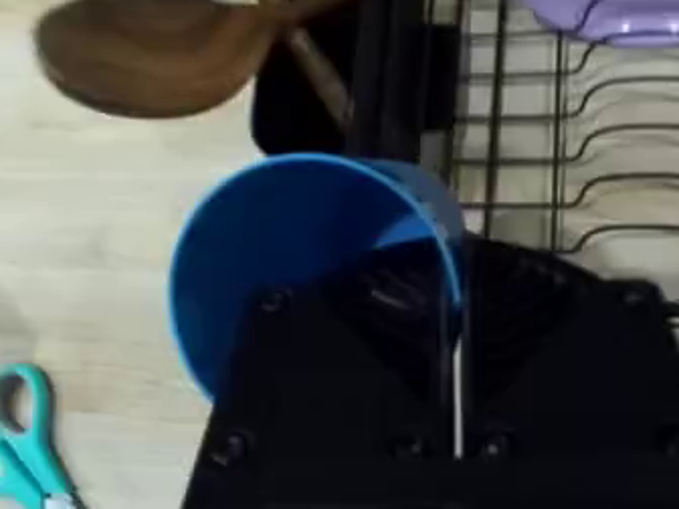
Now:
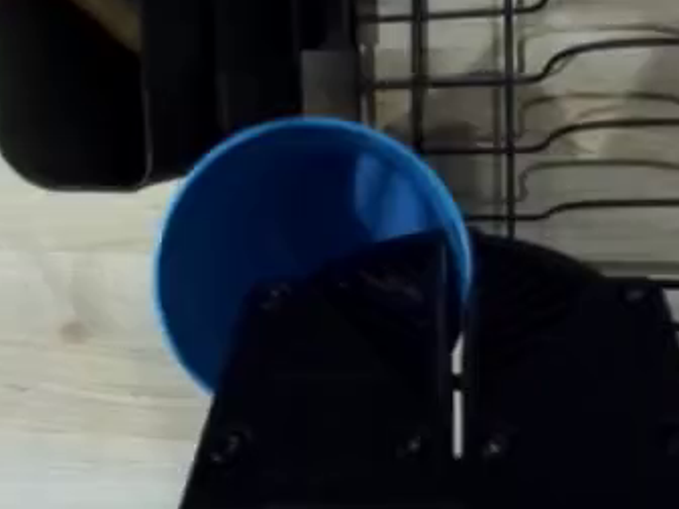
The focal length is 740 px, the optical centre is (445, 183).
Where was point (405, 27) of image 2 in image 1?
[485, 125]
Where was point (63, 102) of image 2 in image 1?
[283, 122]
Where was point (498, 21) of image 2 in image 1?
[549, 125]
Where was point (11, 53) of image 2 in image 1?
[267, 84]
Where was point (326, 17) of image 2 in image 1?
[436, 108]
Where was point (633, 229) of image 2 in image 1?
[639, 271]
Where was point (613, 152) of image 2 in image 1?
[625, 216]
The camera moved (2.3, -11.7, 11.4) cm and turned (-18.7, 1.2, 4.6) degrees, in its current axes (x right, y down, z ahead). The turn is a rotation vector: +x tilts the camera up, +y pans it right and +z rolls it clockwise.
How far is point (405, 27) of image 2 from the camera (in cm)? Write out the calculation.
Same point in image 1: (485, 125)
Lens distortion: small
Without the rotation = (485, 125) rotated by (18.7, -1.2, -4.6) degrees = (457, -136)
Disparity in y = -136 - 27 = -163 px
Pixels from centre = -136 - 183 = -319 px
Depth = (focal length * move down - pixels from centre * move ahead) / disparity = (740 * (-11.7) - (-319) * 11.4) / (-163) = (-8658 - (-3636.6)) / (-163) = -5021.4 / (-163) = 30.8 cm
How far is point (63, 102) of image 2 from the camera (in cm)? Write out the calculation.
Same point in image 1: (283, 122)
Lens distortion: small
Without the rotation = (283, 122) rotated by (18.7, -1.2, -4.6) degrees = (237, -122)
Disparity in y = -122 - 102 = -224 px
Pixels from centre = -122 - 183 = -305 px
Depth = (focal length * move down - pixels from centre * move ahead) / disparity = (740 * (-11.7) - (-305) * 11.4) / (-224) = (-8658 - (-3477)) / (-224) = -5181 / (-224) = 23.1 cm
